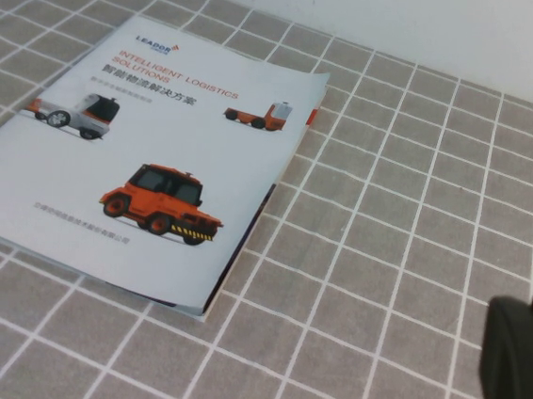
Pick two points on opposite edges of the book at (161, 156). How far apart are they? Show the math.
Physical span ≈ 20.3 cm
Opposite edges: (27, 105), (268, 198)
Apparent span = √((268 − 27)² + (198 − 105)²) = 258 px
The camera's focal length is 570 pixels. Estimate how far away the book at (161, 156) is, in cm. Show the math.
Depth = focal length × physical span ÷ apparent span = 570 × 20.3 ÷ 258 = 44.8 cm
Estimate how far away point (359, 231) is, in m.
0.444
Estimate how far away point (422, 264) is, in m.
0.435
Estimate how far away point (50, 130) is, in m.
0.442
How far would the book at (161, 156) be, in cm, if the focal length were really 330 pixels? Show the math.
Depth = focal length × physical span ÷ apparent span = 330 × 20.3 ÷ 258 = 26.0 cm
